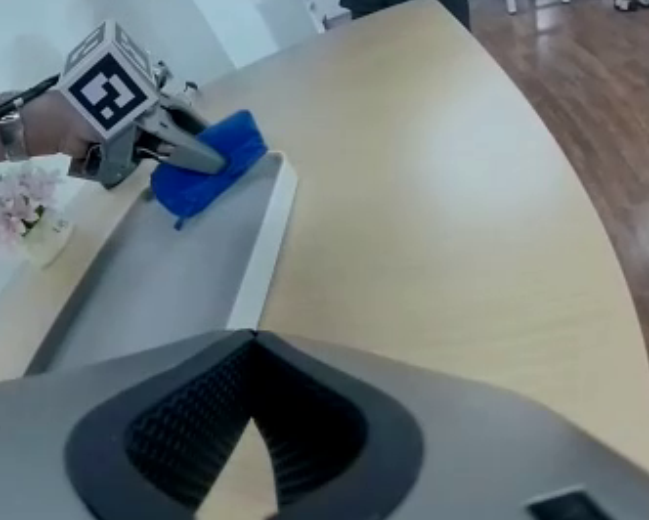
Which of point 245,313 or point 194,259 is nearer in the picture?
point 245,313

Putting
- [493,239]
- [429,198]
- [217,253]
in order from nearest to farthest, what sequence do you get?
[493,239]
[429,198]
[217,253]

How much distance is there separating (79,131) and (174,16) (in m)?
1.050

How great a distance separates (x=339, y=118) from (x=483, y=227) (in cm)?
23.3

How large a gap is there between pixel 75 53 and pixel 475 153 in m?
0.376

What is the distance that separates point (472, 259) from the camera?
19.6 centimetres

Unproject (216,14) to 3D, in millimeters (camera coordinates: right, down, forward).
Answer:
(-414, -1000, 879)

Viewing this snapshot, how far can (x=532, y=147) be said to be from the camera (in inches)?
8.66

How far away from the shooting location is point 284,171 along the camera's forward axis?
0.920 feet

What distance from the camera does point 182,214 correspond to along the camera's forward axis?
31.9 centimetres

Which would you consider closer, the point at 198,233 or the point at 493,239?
the point at 493,239

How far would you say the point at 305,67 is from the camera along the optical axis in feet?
1.651

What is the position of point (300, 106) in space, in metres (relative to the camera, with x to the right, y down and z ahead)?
(-0.031, -0.232, 0.407)

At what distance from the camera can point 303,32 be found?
140.2 centimetres

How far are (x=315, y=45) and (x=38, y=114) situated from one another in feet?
1.963

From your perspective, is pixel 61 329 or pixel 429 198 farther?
pixel 61 329

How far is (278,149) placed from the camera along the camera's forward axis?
0.360 metres

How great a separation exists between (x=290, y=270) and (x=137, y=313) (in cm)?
16.4

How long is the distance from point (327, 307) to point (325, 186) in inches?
5.03

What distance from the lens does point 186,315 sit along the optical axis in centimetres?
24.0

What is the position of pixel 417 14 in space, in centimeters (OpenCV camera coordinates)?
(21.5, -47.6, 46.8)

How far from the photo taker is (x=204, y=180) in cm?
31.2

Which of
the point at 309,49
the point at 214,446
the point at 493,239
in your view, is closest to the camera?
the point at 214,446
